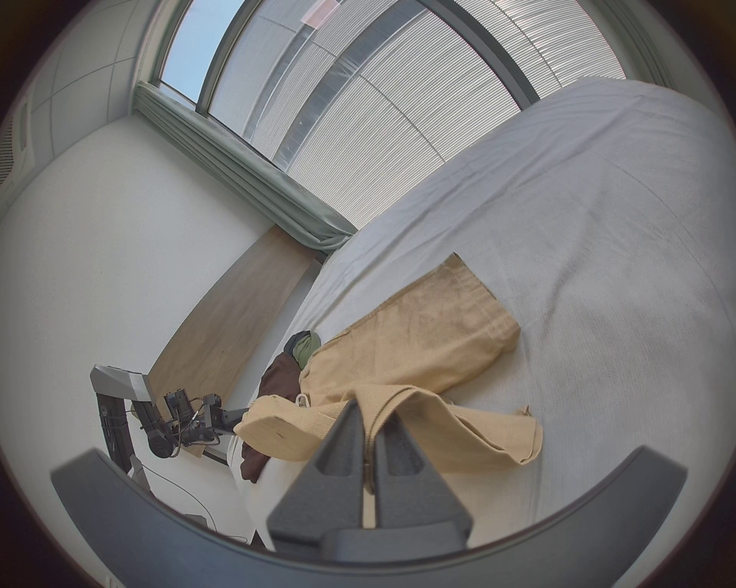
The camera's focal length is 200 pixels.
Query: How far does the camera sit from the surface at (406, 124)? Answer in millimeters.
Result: 870 millimeters
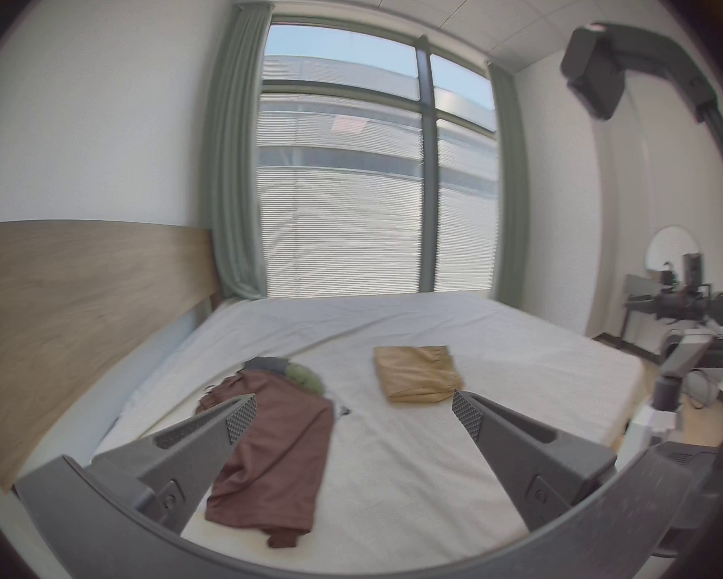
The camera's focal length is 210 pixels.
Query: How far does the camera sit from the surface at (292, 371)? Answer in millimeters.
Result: 542 millimeters
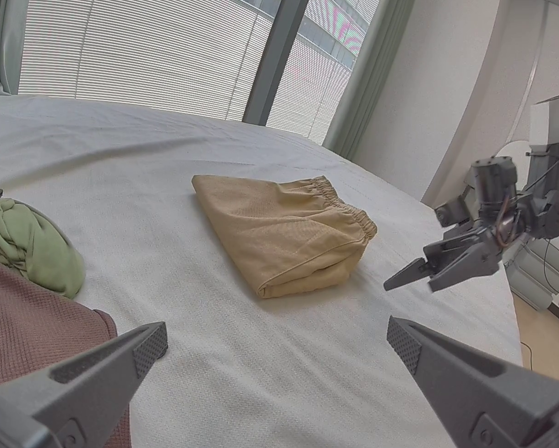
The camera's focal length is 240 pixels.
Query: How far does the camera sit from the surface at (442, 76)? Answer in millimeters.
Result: 1509 millimeters
